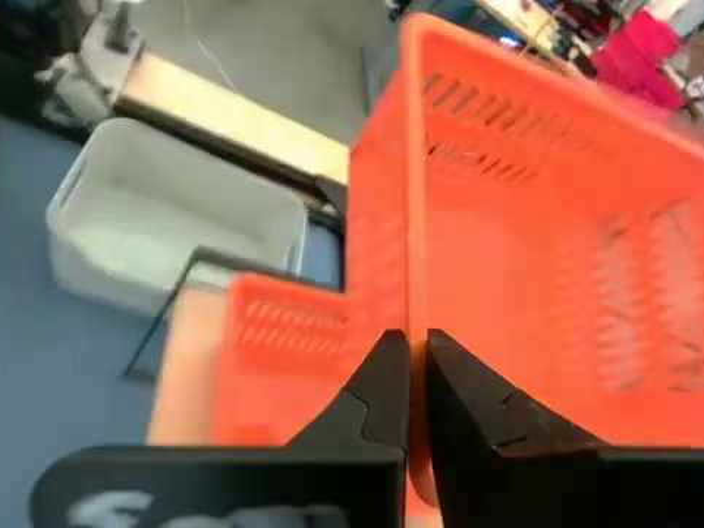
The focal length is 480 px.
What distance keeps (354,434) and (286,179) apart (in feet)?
1.751

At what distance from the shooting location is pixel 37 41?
0.398 meters

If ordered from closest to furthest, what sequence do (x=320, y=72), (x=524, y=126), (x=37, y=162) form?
(x=524, y=126) → (x=37, y=162) → (x=320, y=72)

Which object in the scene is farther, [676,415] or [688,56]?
[688,56]

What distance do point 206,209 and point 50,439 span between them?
23.9 centimetres

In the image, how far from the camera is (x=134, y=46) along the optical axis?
539mm

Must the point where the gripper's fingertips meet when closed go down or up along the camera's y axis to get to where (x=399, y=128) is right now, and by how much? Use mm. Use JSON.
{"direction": "up", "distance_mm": 55}

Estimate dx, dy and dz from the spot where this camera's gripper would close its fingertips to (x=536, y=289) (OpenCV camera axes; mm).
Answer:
(69, -7, 102)

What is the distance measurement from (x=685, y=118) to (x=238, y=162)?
117.13 inches

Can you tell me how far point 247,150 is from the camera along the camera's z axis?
0.560 metres

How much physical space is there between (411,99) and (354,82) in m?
2.498

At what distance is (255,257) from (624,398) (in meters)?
0.382

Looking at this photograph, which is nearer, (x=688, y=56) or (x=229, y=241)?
(x=229, y=241)

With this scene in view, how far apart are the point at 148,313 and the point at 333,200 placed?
26.2 cm

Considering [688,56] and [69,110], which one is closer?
[69,110]

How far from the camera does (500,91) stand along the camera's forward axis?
0.545ft

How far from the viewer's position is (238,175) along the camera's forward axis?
44.4 cm

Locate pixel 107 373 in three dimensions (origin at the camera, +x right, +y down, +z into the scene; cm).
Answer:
(-18.9, 8.5, 37.0)

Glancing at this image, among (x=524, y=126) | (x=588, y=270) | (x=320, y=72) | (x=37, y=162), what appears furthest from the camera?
(x=320, y=72)

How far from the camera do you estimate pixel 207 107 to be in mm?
575

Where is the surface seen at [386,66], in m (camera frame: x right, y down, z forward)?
(0.183, -1.038, 2.492)

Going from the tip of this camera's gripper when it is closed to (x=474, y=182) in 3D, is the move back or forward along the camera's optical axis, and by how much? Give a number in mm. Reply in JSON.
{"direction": "forward", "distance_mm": 97}

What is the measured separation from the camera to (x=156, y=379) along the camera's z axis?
0.387 meters

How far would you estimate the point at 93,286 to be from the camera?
0.381 m

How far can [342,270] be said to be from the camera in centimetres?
56.6

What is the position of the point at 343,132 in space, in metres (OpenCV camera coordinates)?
(-0.035, -0.598, 2.166)

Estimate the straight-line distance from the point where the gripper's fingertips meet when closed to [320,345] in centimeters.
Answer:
17.3
